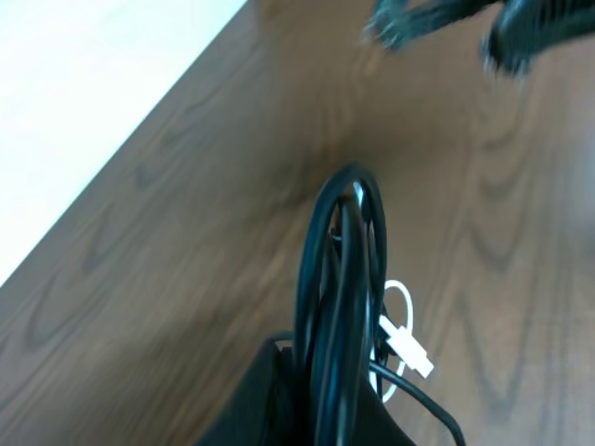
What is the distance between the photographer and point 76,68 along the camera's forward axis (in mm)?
556

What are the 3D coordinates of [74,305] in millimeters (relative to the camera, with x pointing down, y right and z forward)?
(96, -260, 473)

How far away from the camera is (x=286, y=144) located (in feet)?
1.884

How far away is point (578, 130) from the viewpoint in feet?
1.607

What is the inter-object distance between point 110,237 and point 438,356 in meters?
0.420

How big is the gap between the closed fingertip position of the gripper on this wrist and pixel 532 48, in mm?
126

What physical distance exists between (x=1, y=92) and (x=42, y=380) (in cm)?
33.3

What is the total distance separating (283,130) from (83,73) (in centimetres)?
29.0

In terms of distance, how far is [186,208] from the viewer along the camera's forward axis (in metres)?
0.535

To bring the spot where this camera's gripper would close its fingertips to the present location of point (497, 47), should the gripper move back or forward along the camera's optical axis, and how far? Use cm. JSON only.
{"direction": "forward", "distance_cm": 3.3}

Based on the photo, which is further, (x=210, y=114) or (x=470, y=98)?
(x=210, y=114)

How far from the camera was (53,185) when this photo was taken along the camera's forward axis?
55.5cm

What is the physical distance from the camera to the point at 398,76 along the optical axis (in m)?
0.623

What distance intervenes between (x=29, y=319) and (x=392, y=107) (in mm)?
542

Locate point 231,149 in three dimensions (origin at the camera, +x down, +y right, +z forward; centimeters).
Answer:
(-10.8, -9.7, 59.2)

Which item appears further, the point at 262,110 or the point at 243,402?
the point at 262,110

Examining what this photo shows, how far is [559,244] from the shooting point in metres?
0.403

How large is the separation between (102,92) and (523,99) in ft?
1.975

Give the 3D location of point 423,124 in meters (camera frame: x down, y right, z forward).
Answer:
(-0.135, 0.172, 0.547)

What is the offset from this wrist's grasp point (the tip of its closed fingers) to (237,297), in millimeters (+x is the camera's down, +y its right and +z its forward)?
(47, -66, 343)

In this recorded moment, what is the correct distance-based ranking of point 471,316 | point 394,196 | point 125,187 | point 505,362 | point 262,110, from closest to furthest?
point 505,362 → point 471,316 → point 394,196 → point 125,187 → point 262,110

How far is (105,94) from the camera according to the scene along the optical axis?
60.6 centimetres

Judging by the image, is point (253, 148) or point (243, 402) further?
point (253, 148)

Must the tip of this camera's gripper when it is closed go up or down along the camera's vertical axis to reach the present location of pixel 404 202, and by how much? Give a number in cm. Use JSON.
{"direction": "up", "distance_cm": 5.8}

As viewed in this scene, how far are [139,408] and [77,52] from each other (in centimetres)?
46.7

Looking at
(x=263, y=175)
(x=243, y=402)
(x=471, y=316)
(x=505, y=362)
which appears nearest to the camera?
(x=243, y=402)

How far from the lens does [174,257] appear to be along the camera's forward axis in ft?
1.605
